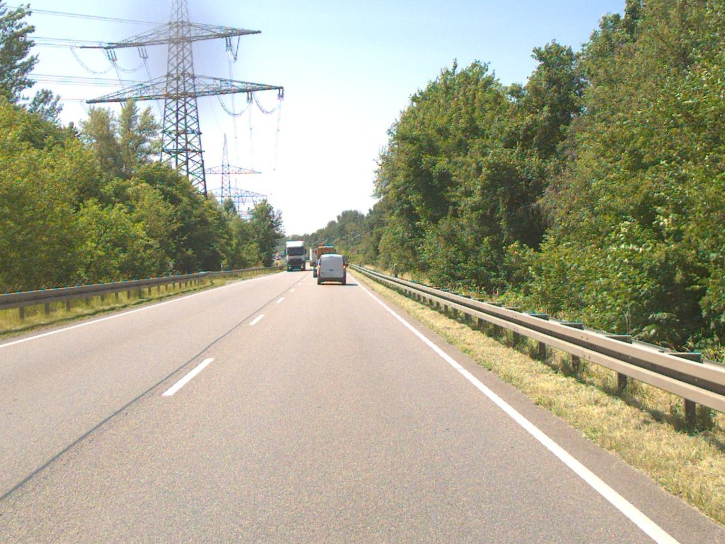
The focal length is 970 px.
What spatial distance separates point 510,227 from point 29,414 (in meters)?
28.7

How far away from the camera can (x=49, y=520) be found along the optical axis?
227 inches

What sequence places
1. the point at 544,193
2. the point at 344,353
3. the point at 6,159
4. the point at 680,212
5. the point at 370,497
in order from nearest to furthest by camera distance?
the point at 370,497
the point at 344,353
the point at 680,212
the point at 6,159
the point at 544,193

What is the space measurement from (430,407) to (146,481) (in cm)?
406

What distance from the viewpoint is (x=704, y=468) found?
7.04m

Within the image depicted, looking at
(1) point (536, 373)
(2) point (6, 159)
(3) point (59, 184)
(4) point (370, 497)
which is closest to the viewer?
(4) point (370, 497)

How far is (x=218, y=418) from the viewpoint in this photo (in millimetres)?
9267

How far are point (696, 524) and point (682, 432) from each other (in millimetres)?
2437

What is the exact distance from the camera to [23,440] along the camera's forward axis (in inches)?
319

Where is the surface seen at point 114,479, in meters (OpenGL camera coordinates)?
(-1.71, -1.36, -6.70)

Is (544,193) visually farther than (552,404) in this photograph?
Yes

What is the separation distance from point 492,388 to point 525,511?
224 inches

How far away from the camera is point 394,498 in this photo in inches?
246

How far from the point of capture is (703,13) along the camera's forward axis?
16.1 m

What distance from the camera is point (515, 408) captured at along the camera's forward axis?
10.1 meters

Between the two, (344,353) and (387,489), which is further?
(344,353)

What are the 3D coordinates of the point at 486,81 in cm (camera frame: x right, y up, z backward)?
(831, 1209, -6465)

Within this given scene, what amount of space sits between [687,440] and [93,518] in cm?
472

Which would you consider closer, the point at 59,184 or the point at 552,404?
the point at 552,404

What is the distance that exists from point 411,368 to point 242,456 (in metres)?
6.52

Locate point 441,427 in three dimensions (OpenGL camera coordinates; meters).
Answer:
(0.73, -1.37, -9.06)

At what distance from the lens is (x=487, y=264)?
42.7 meters

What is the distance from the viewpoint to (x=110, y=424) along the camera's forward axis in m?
8.92
